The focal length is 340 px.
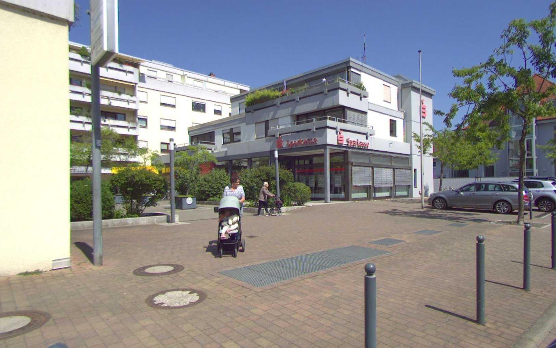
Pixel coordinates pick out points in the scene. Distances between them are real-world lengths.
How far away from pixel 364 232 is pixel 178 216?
887cm

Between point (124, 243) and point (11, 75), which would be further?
point (124, 243)

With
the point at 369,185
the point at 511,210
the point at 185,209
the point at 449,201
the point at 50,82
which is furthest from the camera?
the point at 369,185

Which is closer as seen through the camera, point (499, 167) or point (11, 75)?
point (11, 75)

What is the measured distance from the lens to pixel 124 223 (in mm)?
11871

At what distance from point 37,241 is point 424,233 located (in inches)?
353

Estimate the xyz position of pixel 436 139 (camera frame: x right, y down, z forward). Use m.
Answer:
(9.26, -1.93, 19.91)

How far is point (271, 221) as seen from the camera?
40.8 feet

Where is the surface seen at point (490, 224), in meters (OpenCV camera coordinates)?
(7.21, 1.65, 11.50)

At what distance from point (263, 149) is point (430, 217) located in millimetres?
13847

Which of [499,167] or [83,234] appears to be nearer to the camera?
[83,234]

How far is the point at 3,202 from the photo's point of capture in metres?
5.04

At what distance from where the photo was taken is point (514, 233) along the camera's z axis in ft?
31.8

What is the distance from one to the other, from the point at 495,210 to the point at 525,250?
10227 mm

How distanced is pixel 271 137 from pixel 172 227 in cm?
1392

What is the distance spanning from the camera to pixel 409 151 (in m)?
28.1

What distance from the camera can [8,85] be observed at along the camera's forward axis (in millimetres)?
5123

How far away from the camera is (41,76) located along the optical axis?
542cm

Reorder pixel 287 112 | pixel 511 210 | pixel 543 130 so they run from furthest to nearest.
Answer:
pixel 543 130
pixel 287 112
pixel 511 210

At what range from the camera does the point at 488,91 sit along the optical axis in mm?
12113

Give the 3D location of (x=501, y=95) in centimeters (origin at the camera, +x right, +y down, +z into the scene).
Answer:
(762, -259, 1165)

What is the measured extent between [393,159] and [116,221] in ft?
67.8

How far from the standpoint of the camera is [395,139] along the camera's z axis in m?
27.0
